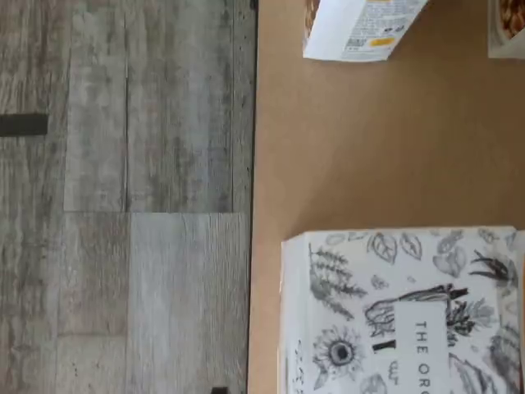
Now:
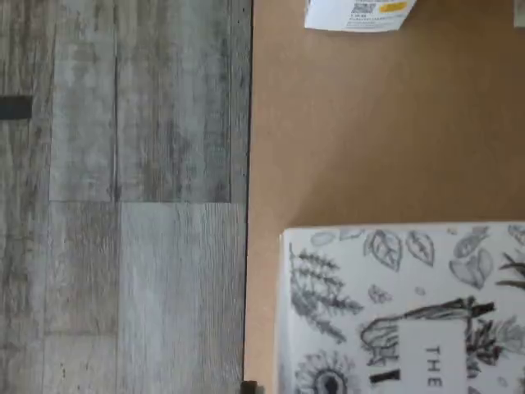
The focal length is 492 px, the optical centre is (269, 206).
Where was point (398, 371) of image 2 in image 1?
[394, 341]
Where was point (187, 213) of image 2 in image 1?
[192, 223]
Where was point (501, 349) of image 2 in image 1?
[473, 323]
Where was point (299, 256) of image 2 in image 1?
[317, 253]
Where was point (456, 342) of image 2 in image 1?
[439, 319]
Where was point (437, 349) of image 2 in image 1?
[424, 324]
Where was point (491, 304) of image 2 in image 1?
[465, 289]
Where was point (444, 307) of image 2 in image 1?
[429, 291]
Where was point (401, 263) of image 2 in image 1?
[396, 258]
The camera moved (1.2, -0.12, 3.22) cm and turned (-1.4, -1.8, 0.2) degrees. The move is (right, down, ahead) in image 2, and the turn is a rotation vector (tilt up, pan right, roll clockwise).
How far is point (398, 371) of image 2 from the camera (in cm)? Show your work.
In image 1: (394, 341)
Lens distortion: small
With the camera's turn undone = (394, 341) rotated by (1.4, 1.8, -0.2) degrees = (410, 329)
Shift in y = 329 - 371 = -42 px
Pixels from centre = 329 - 206 = 123 px
Depth = (focal length * move down - pixels from centre * move ahead) / shift = (492 * (-0.12) - 123 * 3.22) / (-42) = (-59.04 - 396.06) / (-42) = -455.1 / (-42) = 10.8 cm
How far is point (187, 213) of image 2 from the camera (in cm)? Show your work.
In image 1: (192, 223)
Lens distortion: small
With the camera's turn undone = (192, 223) rotated by (1.4, 1.8, -0.2) degrees = (208, 211)
Shift in x = 208 - 187 = 21 px
Pixels from centre = 208 - 269 = -61 px
Depth = (focal length * move right - pixels from centre * move ahead) / shift = (492 * 1.2 - (-61) * 3.22) / 21 = (590.4 - (-196.42)) / 21 = 786.82 / 21 = 37.5 cm
